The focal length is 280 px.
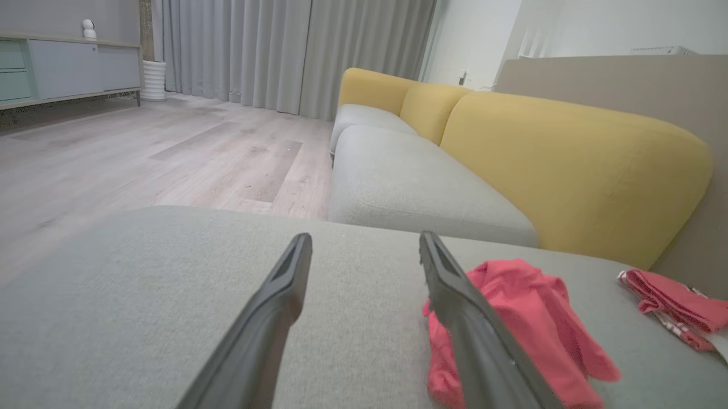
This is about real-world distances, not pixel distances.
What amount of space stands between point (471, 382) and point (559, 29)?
2139 millimetres

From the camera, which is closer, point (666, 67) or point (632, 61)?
point (666, 67)

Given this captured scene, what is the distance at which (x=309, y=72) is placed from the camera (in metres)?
3.487

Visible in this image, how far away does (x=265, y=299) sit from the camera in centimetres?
7.4

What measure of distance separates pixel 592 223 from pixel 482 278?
26.95 inches

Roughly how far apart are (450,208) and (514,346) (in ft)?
2.305

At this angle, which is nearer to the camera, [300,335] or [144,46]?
[300,335]

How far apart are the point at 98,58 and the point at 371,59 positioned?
8.917 feet

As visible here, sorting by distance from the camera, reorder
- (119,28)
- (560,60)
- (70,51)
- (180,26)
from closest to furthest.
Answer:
1. (560,60)
2. (70,51)
3. (119,28)
4. (180,26)

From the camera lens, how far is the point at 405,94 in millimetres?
2769

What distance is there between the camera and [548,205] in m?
0.809

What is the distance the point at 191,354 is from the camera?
22.6cm

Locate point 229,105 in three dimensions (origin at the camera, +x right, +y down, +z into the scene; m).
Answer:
(-1.621, -1.344, 3.309)

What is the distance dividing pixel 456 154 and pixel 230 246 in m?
1.329

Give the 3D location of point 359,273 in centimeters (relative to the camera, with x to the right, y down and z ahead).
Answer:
(-0.6, 7.3, 35.9)

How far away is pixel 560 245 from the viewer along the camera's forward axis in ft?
2.489

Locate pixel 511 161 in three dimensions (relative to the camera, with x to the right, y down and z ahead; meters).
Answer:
(0.542, -0.206, 1.010)

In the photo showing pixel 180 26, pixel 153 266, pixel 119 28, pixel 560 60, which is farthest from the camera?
pixel 180 26

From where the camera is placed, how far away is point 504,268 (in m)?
0.209

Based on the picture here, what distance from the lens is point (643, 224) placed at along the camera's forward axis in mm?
679

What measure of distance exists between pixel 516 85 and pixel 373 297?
175.5 centimetres

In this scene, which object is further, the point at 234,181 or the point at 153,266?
the point at 234,181

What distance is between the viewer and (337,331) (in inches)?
10.73
